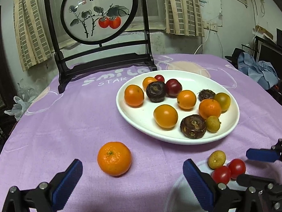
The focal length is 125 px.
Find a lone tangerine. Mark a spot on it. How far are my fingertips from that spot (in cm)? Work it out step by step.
Where the fingertips would meet: pixel (131, 156), depth ≈ 13.1 cm
Lone tangerine: pixel (114, 159), depth ≈ 14.3 cm
Ahead = object depth - fingertip depth = 14.3 - 13.1 = 1.2 cm
Right of the fingertips ≈ -2.0 cm
Down from the fingertips ≈ 0.7 cm
Distance = sqrt(ahead^2 + right^2 + down^2) = sqrt(1.2^2 + (-2.0)^2 + 0.7^2) = 2.4 cm
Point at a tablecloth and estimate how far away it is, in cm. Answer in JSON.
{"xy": [71, 121], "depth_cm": 25.2}
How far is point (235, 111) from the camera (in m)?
0.177
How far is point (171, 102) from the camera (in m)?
0.254
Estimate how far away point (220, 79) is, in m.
0.317
